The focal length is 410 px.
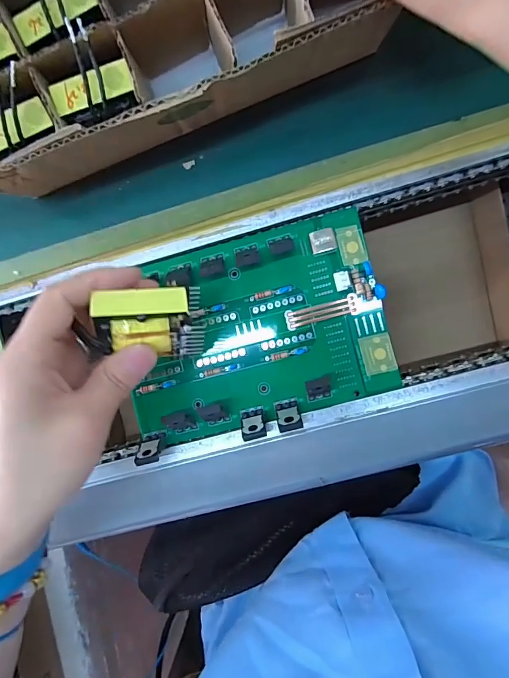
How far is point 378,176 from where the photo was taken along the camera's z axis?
25.4 cm

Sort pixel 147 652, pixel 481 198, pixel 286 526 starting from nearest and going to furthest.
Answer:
1. pixel 481 198
2. pixel 286 526
3. pixel 147 652

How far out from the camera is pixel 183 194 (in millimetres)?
272

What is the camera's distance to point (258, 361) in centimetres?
27.2

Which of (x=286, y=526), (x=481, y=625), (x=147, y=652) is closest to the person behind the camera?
(x=481, y=625)

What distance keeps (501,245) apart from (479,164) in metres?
0.095

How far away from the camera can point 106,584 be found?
60.4 centimetres

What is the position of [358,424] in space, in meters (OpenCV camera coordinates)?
(0.067, 0.055, 0.260)

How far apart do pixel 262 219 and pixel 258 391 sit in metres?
0.114

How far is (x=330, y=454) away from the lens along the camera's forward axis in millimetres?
261

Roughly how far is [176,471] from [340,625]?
0.430 ft

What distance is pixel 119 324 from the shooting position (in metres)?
0.208

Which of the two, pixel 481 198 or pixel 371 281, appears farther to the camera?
pixel 481 198

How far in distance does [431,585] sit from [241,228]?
0.242 metres

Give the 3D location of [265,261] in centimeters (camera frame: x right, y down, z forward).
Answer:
(0.8, -5.2, 27.2)

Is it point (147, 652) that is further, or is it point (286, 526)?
point (147, 652)

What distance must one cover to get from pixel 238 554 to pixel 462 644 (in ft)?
0.682

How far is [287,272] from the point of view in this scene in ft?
0.885

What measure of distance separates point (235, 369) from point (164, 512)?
10.7 cm

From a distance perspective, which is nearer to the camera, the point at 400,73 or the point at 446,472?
the point at 400,73

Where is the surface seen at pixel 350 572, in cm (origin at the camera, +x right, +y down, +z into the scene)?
(6.1, 14.9, 25.8)

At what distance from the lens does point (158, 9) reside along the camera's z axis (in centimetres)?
19.8

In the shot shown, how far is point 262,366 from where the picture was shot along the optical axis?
27.1 centimetres
